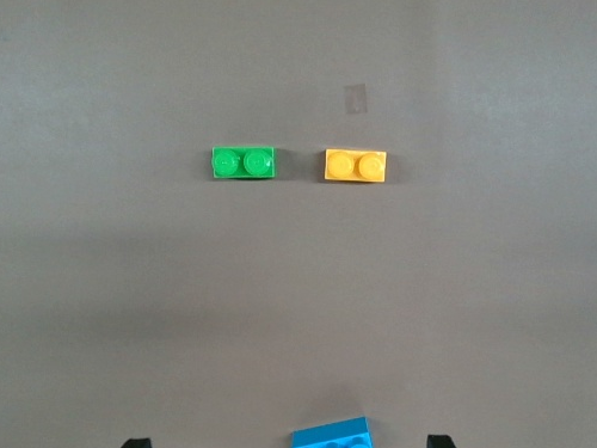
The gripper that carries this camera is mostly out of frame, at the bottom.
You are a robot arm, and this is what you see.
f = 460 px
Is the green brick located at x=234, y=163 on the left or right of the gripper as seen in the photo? left
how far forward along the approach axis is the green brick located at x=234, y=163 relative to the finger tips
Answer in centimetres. About 31 centimetres.
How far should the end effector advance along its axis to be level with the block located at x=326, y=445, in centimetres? 37 centimetres ahead.
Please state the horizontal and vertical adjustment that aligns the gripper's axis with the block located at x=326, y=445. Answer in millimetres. It's 16 millimetres right and 177 millimetres down.
